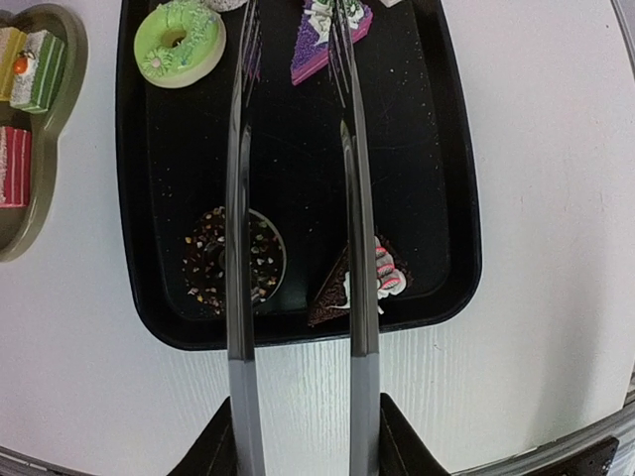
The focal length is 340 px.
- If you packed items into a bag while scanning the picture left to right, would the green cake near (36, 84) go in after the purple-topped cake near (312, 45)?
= no
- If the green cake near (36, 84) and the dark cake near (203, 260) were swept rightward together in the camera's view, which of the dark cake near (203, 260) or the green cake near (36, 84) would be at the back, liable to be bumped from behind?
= the green cake
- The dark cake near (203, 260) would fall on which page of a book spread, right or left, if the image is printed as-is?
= left
